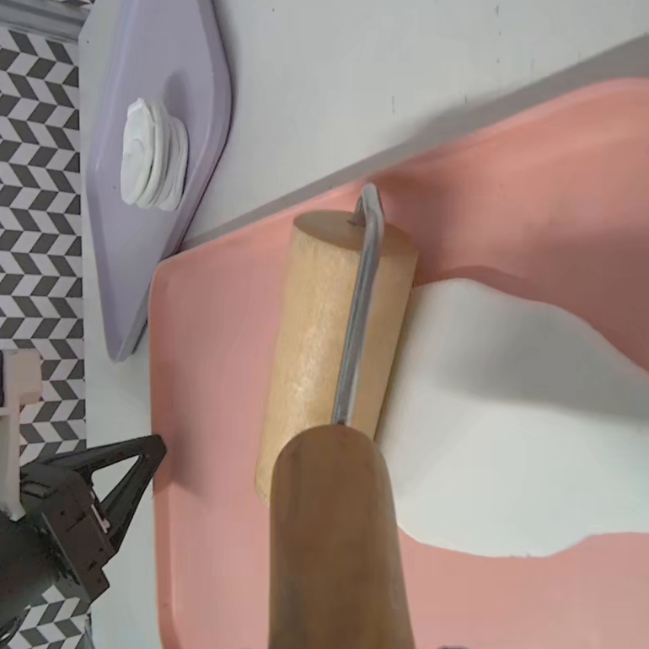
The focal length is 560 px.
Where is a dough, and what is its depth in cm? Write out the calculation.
Location: (540, 446)
Opposite edges: (525, 556), (583, 320)
Size in pixels = √((583 - 525)² + (556 - 320)²) = 243 px
True size ≈ 6.2 cm
Depth = focal length · true size / size in pixels = 560 · 6.2 / 243 = 14.3 cm
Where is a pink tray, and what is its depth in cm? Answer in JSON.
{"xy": [596, 204], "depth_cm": 13.8}
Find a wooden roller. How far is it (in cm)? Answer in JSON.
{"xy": [326, 243], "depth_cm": 16.9}
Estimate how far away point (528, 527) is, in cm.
15.4
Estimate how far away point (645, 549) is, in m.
0.131
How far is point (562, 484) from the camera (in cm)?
14.4
